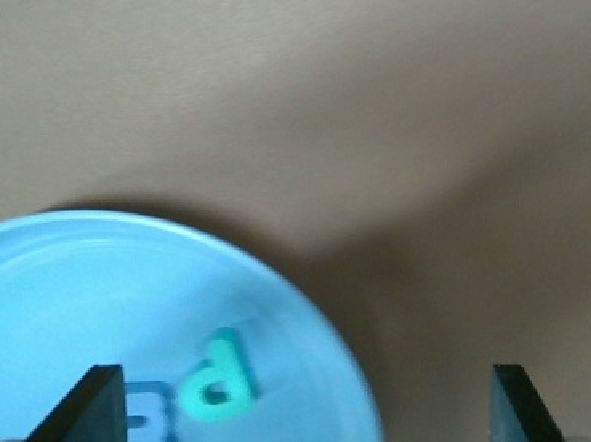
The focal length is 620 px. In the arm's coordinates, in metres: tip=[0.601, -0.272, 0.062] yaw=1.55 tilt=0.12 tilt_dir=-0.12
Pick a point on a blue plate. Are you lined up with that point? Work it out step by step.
Blue plate: at (253, 420)
Where the gripper would land: (323, 271)
Gap right in the image ≈ -0.027 m
Gap up in the image ≈ -0.055 m
Image right, in the arm's axes = (cos(yaw), sin(yaw)) = (cos(1.55), sin(1.55)) = (0.021, 1.000)
Image up, in the arm's axes = (-sin(yaw), cos(yaw)) = (-1.000, 0.021)
Move = gap right × image right + gap up × image up = -0.027 × (0.021, 1.000) + (-0.055) × (-1.000, 0.021) = (0.054, -0.028) m
Goal = tip + move = (0.601, -0.272) + (0.054, -0.028) = (0.655, -0.300) m
Distance to move = √(0.054² + (-0.028)²) = 0.061 m
Lined up (within 0.02 m)? 0.061 ≥ 0.02, so no
